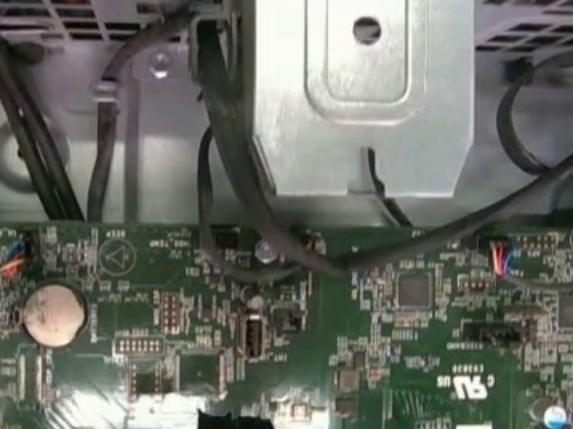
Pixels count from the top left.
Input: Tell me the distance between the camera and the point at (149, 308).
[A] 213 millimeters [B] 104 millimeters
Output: [A] 213 millimeters
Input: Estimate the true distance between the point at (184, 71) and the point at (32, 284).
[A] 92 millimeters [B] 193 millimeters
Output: [A] 92 millimeters
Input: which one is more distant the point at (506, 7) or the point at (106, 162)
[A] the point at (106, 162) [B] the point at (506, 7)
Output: [A] the point at (106, 162)
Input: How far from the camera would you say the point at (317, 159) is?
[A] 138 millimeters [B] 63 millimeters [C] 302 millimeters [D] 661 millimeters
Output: [A] 138 millimeters
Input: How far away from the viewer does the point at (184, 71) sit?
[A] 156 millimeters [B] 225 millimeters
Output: [B] 225 millimeters
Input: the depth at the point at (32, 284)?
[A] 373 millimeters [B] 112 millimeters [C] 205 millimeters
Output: [C] 205 millimeters
